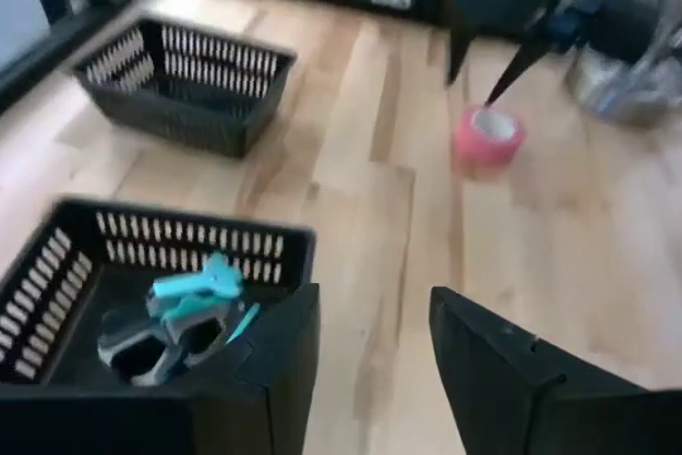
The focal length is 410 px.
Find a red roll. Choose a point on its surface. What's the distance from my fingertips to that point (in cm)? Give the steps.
Where the fingertips would meet: at (376, 302), depth ≈ 11.0 cm
Red roll: at (490, 133), depth ≈ 40.2 cm
Ahead = object depth - fingertip depth = 40.2 - 11.0 = 29.2 cm
Right of the fingertips ≈ 14.0 cm
Down from the fingertips ≈ -11.5 cm
Straight-line distance = sqrt(ahead^2 + right^2 + down^2) = sqrt(29.2^2 + 14.0^2 + (-11.5)^2) = 34.4 cm
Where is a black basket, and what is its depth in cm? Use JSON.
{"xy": [185, 82], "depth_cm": 40.2}
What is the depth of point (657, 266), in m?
0.334
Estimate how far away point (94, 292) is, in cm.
26.0
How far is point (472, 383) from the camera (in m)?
0.079
